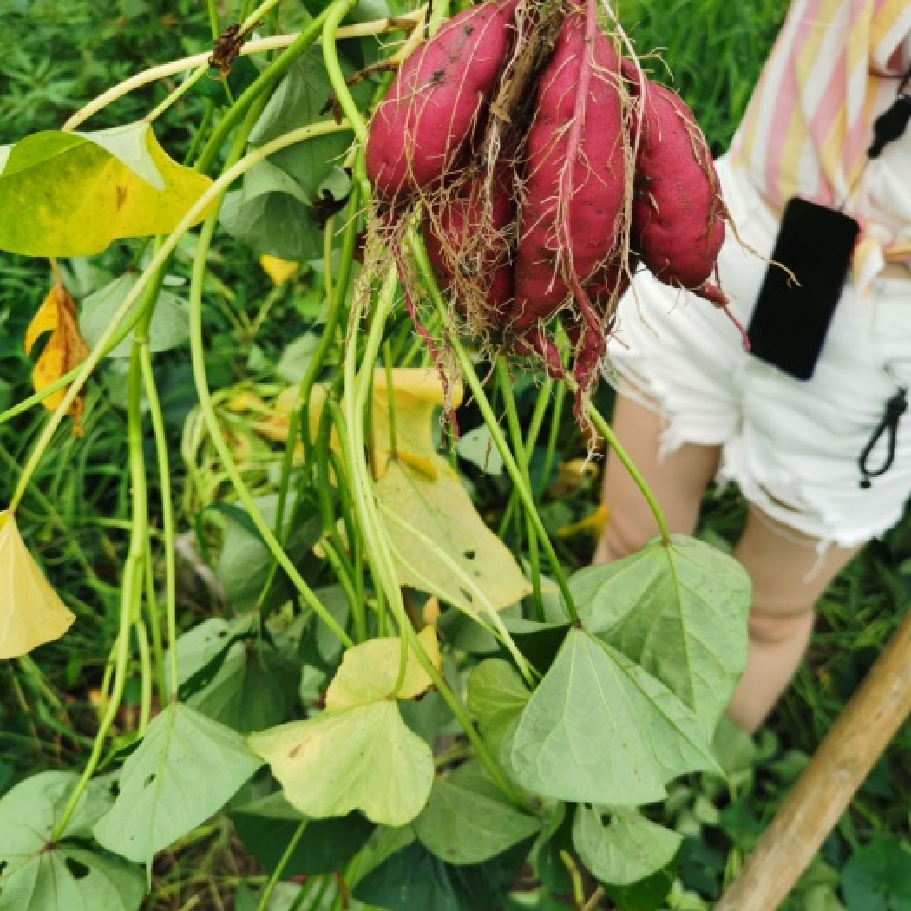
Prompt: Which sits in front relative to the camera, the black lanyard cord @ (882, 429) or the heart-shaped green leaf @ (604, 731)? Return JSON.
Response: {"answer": "heart-shaped green leaf"}

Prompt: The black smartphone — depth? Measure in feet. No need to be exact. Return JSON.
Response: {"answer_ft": 5}

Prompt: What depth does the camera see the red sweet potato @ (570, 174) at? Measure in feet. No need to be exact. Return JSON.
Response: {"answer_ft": 3}

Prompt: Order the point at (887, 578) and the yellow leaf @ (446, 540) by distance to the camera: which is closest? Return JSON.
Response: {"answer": "yellow leaf @ (446, 540)"}

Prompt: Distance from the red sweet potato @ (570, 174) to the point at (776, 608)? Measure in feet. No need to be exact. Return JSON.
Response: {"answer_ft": 3}

